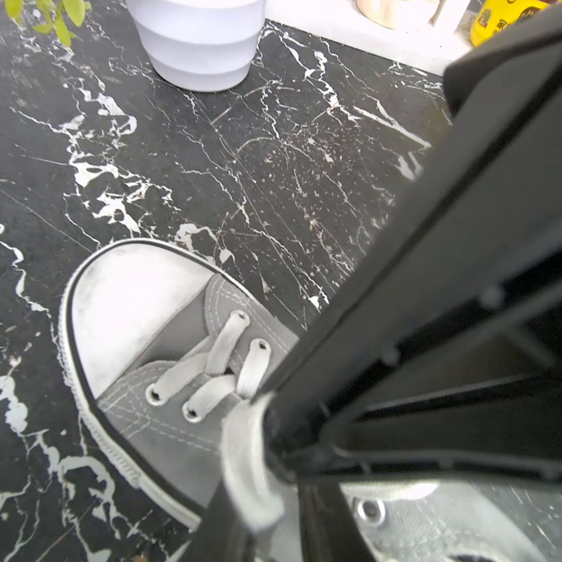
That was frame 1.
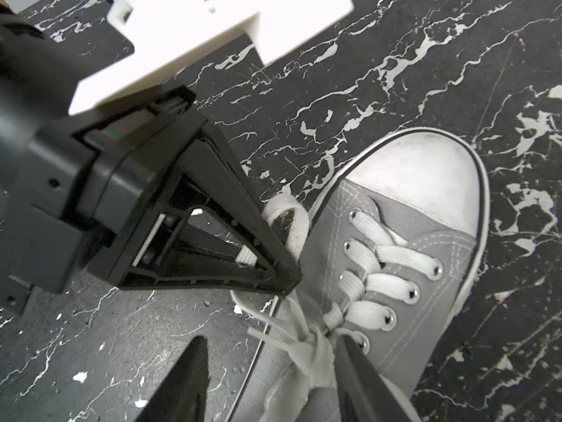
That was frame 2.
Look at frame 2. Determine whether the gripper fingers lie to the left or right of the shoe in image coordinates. Left
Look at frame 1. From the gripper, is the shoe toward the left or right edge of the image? Left
